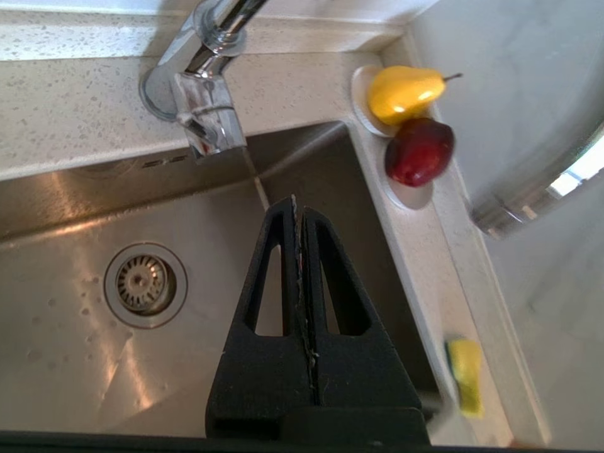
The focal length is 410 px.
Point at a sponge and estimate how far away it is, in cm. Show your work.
Position in the image: (462, 348)
Edges: (462, 339), (476, 417)
Apparent span = √((476 − 462)² + (417 − 339)²) = 79 px
Real span ≈ 10.8 cm
Distance from the camera = focal length × real span ÷ apparent span = 410 × 10.8 ÷ 79 = 56.1 cm
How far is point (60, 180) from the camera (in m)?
0.354
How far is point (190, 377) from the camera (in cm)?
58.3
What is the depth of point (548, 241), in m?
0.518
